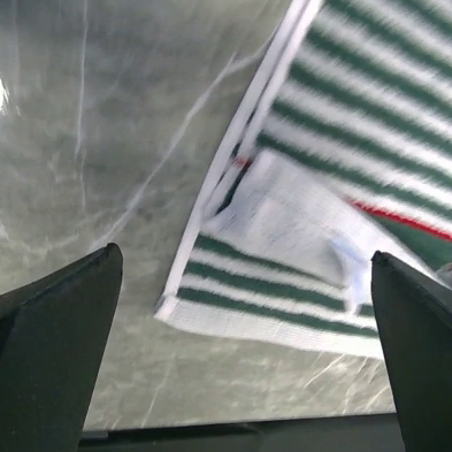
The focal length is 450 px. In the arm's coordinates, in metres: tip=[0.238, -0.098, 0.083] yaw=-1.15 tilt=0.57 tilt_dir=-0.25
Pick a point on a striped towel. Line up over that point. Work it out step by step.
Striped towel: at (450, 86)
Where the gripper would land: (193, 181)
Gap right in the image ≈ 0.135 m
Gap up in the image ≈ 0.036 m
Image right, in the arm's axes = (cos(yaw), sin(yaw)) = (cos(-1.15), sin(-1.15)) = (0.408, -0.913)
Image up, in the arm's axes = (-sin(yaw), cos(yaw)) = (0.913, 0.408)
Move = gap right × image right + gap up × image up = 0.135 × (0.408, -0.913) + 0.036 × (0.913, 0.408) = (0.088, -0.109) m
New position = tip + move = (0.238, -0.098) + (0.088, -0.109) = (0.326, -0.207) m
Length of the move = √(0.088² + (-0.109)²) = 0.140 m
Already lined up (within 0.02 m)? 0.140 ≥ 0.02, so no
